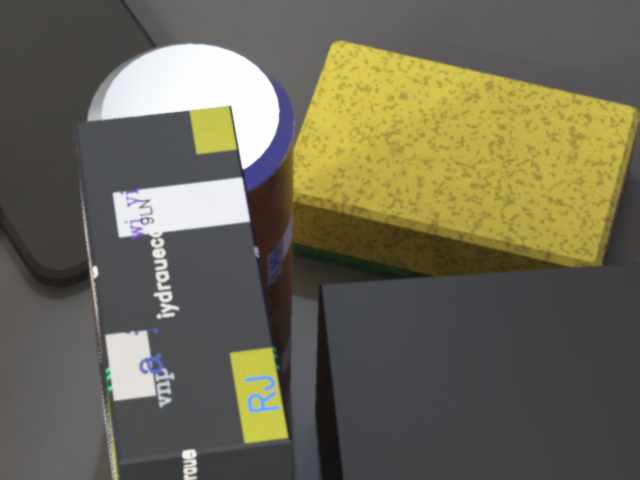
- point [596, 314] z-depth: 0.682 m
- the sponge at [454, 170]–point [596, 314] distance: 0.092 m
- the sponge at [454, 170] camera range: 0.758 m
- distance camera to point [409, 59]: 0.782 m
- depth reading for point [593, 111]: 0.772 m
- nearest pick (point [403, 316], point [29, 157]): point [403, 316]
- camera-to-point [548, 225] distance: 0.746 m
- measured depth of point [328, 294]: 0.685 m
